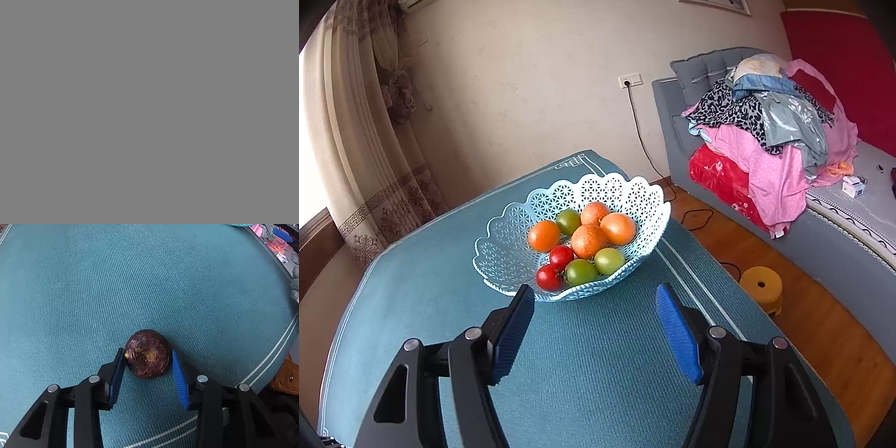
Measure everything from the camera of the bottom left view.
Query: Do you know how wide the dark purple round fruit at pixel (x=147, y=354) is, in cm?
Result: 3.9 cm
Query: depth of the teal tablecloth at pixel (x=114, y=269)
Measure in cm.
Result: 15.6 cm
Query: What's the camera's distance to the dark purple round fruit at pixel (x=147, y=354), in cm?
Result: 11.2 cm
